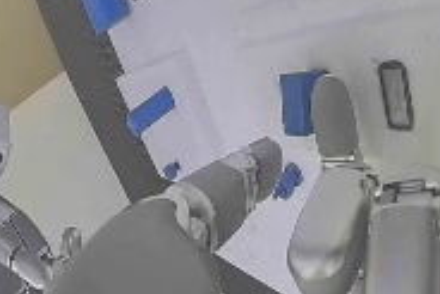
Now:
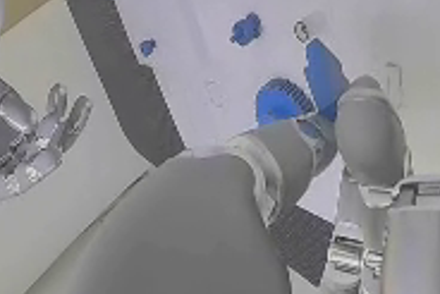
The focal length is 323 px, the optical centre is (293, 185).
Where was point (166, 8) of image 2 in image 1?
[194, 141]
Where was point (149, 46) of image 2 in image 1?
[173, 168]
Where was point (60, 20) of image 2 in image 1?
[70, 102]
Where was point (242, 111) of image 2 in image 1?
[281, 246]
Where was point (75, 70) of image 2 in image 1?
[86, 152]
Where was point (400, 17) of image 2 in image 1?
out of view
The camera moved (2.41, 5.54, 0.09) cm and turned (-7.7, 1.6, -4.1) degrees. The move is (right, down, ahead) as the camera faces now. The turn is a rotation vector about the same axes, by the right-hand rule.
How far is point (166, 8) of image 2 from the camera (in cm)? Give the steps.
Same point in image 1: (194, 141)
Lens distortion: too large to triangulate
Depth ≈ 24.9 cm
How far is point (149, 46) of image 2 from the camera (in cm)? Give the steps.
Same point in image 1: (173, 168)
Lens distortion: too large to triangulate
Depth ≈ 28.9 cm
